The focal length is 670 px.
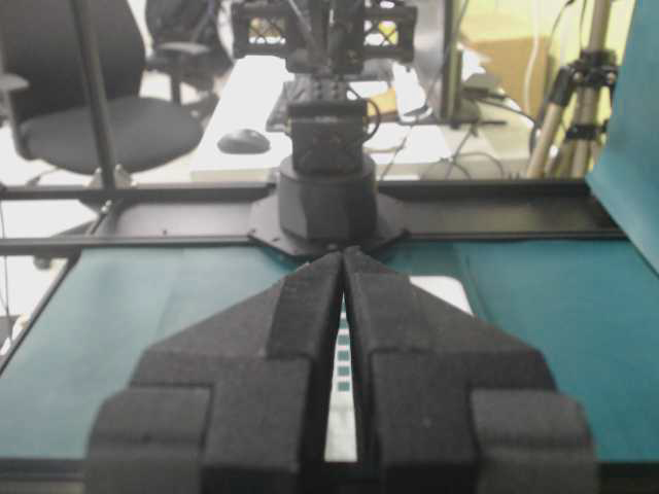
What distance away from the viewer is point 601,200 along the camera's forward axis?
882mm

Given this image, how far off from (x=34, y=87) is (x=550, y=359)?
1.65m

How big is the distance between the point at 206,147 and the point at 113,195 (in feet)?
1.00

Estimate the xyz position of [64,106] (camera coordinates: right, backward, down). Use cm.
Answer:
(-73.9, -189.5, -42.6)

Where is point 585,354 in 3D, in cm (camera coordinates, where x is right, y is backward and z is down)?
(24.6, -63.2, 9.2)

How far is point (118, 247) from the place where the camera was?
0.79 m

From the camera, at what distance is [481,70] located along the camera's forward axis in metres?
1.47

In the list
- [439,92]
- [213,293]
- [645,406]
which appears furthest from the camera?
[439,92]

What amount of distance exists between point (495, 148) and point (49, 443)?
0.88 m

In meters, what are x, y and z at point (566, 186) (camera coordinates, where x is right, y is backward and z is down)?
(0.343, -0.950, -0.099)

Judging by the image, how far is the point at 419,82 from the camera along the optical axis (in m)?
1.45

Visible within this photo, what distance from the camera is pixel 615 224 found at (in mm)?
871

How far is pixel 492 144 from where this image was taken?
117.8cm

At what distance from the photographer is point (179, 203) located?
895 millimetres

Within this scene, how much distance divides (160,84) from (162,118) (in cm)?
53.8

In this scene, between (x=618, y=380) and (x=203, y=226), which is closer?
(x=618, y=380)

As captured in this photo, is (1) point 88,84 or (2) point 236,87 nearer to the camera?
(1) point 88,84

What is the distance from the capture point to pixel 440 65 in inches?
48.20

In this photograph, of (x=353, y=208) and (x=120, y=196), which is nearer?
(x=353, y=208)

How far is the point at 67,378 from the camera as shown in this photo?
1.907 ft

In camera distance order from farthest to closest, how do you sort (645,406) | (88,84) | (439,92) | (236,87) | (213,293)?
(236,87), (439,92), (88,84), (213,293), (645,406)

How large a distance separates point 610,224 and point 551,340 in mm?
296

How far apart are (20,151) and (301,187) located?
1.25 metres
